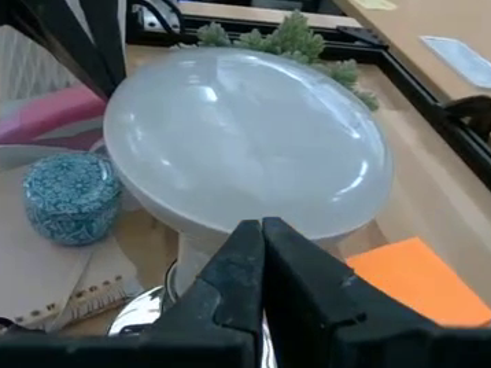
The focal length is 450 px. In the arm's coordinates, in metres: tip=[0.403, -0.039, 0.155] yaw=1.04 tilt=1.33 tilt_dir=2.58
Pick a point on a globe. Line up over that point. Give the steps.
Globe: at (243, 144)
Where the gripper would land: below the image
Error right in the image ≈ -0.003 m
Error up in the image ≈ 0.033 m
Image right, in the arm's axes = (cos(yaw), sin(yaw)) = (cos(1.04), sin(1.04)) = (0.506, 0.862)
Image up, in the arm's axes = (-sin(yaw), cos(yaw)) = (-0.862, 0.506)
Move = error right × image right + error up × image up = -0.003 × (0.506, 0.862) + 0.033 × (-0.862, 0.506) = (-0.030, 0.014) m
New position = tip + move = (0.403, -0.039) + (-0.030, 0.014) = (0.373, -0.025) m
Distance to move = √((-0.030)² + 0.014²) = 0.033 m
Already lined up (within 0.02 m)? 0.033 ≥ 0.02, so no
